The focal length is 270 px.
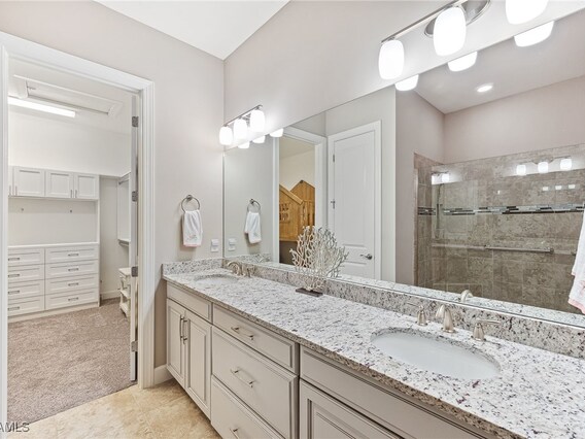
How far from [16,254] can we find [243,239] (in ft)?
10.7

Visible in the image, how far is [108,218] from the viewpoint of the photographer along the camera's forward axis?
4521mm

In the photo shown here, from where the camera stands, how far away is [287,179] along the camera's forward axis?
2.04 m

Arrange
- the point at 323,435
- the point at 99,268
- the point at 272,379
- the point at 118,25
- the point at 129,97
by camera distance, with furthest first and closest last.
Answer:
the point at 99,268
the point at 129,97
the point at 118,25
the point at 272,379
the point at 323,435

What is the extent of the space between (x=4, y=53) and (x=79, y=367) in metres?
2.38

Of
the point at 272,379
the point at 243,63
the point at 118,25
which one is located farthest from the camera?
the point at 243,63

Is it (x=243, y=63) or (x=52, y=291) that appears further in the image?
(x=52, y=291)

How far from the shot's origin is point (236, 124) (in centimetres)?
235

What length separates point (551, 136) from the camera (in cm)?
99

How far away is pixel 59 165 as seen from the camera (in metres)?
3.99

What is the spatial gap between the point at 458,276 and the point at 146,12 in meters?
2.66

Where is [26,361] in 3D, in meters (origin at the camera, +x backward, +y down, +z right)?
(-2.42, 1.27, -2.40)

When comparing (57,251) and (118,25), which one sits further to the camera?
(57,251)

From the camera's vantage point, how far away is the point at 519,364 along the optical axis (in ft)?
2.76

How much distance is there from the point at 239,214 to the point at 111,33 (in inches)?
64.7

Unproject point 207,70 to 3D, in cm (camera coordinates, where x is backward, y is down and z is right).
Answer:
(-251, -137, -79)

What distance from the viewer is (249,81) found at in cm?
234

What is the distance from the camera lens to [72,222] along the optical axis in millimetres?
4194

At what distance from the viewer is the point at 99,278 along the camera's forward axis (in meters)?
4.20

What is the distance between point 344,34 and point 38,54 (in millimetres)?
1883

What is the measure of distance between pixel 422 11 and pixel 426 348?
1503mm

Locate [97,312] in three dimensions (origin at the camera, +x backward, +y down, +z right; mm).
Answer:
(-3760, 1298, -2719)
